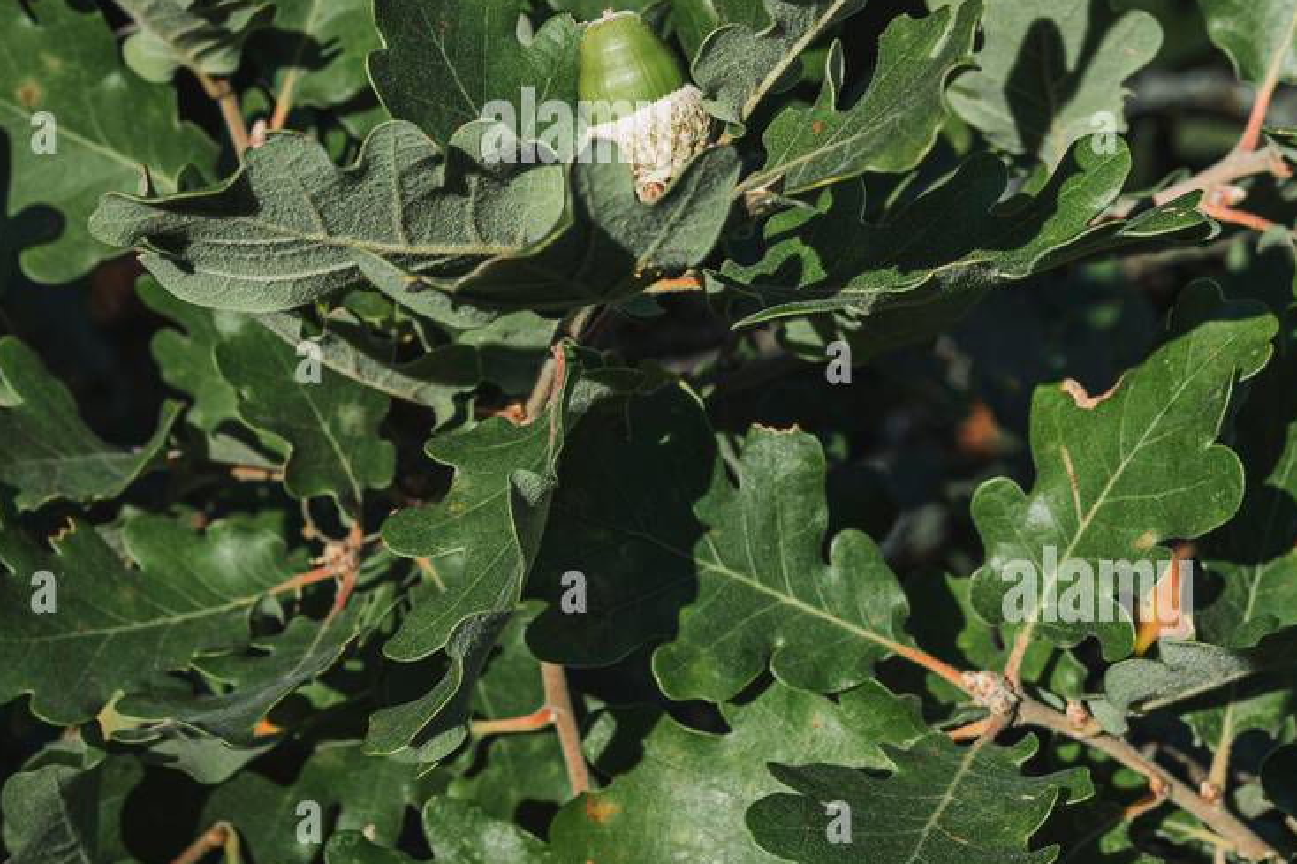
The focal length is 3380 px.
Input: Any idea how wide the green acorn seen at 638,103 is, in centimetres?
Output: 1.7 cm
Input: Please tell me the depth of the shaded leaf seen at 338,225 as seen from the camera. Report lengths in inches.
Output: 18.1 in
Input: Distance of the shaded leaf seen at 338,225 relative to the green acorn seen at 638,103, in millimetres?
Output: 61 mm
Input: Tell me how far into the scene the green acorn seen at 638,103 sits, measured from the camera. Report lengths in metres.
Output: 0.500 m
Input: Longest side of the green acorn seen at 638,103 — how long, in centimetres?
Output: 2.8 cm
